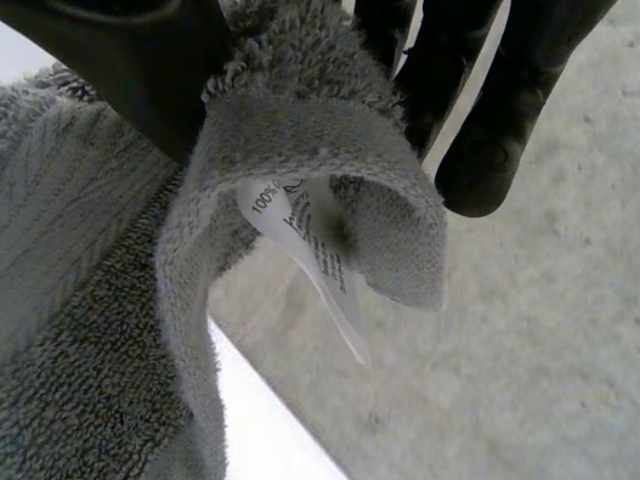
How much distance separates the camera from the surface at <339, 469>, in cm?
60.2 cm

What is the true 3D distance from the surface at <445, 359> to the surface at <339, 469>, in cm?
19.1 cm

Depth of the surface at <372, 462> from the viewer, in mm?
599 mm

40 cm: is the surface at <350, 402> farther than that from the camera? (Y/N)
Y

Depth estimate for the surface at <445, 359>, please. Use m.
0.579 m

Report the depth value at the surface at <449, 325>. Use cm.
58.0 cm

